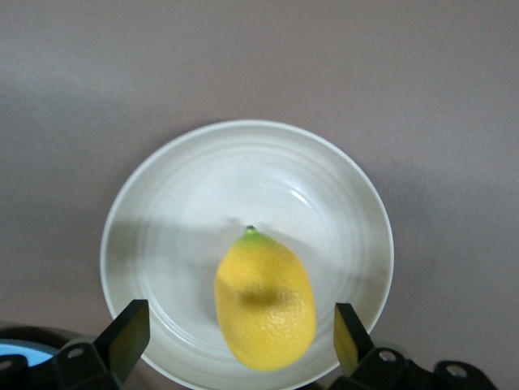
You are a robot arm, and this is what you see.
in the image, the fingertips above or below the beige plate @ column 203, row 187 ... Below
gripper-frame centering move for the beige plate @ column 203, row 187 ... Left: 2.9 centimeters, up: 6.5 centimeters
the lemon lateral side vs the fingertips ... Right
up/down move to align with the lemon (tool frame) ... Up: 0.2 centimeters
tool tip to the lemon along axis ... 1.3 centimeters
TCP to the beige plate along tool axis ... 5.7 centimeters
